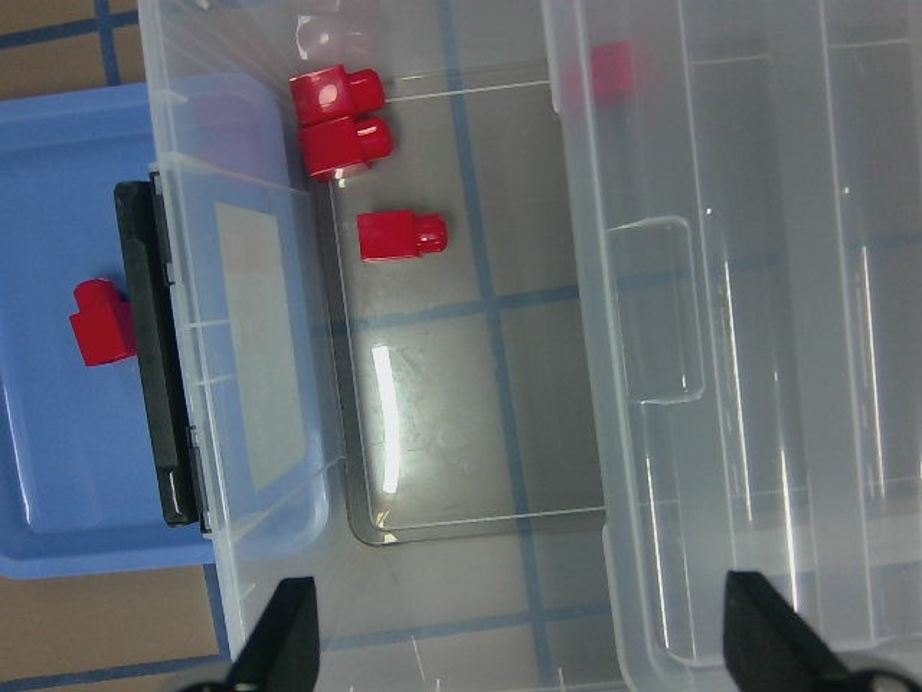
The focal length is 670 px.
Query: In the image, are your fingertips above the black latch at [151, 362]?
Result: no
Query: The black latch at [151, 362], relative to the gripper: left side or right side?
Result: left
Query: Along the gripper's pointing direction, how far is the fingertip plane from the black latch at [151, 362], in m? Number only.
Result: 0.177
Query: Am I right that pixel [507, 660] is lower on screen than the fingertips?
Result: yes
